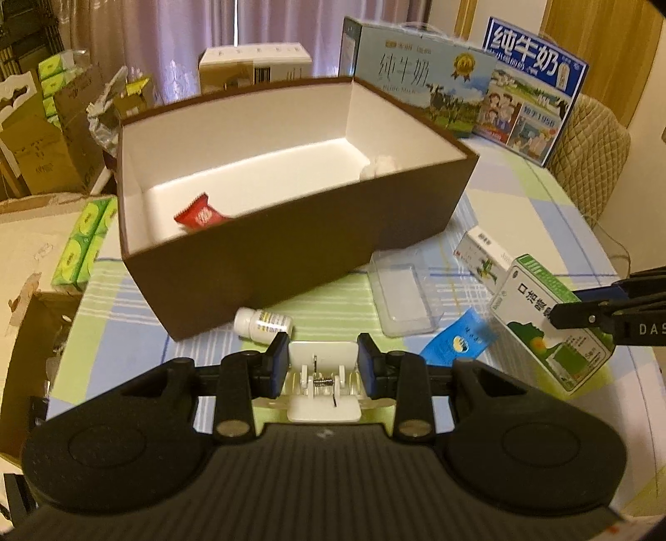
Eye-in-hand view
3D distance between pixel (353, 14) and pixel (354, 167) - 113 cm
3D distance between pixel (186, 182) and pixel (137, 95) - 67 cm
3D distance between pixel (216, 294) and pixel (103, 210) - 60 cm
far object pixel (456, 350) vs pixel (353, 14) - Pixel (353, 14)
